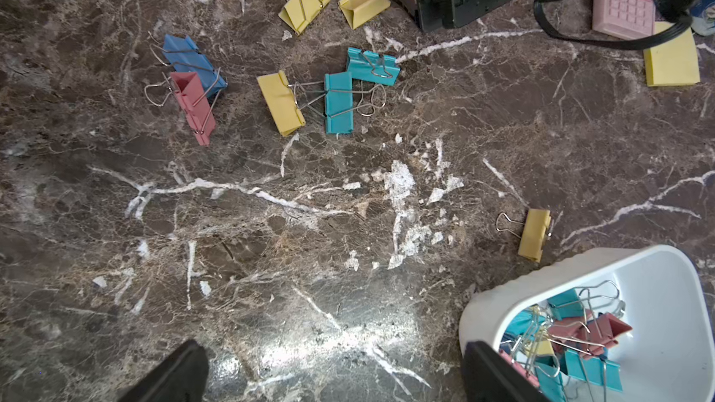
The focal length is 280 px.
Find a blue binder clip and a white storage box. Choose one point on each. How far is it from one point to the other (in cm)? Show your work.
Blue binder clip: pixel (373, 67), depth ≈ 27.7 cm
White storage box: pixel (665, 354), depth ≈ 30.9 cm
Offset in the image plane ≈ 42.8 cm
Depth offset = 30.9 - 27.7 = 3.2 cm
Total distance = sqrt(offset in the image plane^2 + depth offset^2) = sqrt(42.8^2 + 3.2^2) = 42.9 cm
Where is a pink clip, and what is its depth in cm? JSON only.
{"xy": [189, 94], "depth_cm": 21.5}
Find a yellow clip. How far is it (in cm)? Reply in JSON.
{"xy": [280, 97], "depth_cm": 25.5}
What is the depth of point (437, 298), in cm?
29.5
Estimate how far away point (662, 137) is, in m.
0.367
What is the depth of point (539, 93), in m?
0.332
